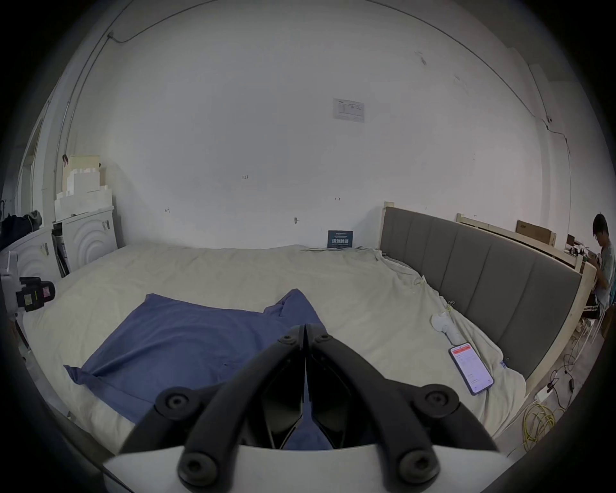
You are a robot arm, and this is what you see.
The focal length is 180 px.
In terms of distance to the camera, between pixel (214, 368) and pixel (298, 286) the larger belongs to pixel (298, 286).
Measured from the camera, the closer of pixel (354, 287) and pixel (386, 113) is pixel (354, 287).
In camera coordinates, pixel (461, 209) has a depth of 1257 millimetres.
The camera is separated from pixel (218, 108) by 917 millimetres.
The depth of pixel (196, 168) is 1033 millimetres.
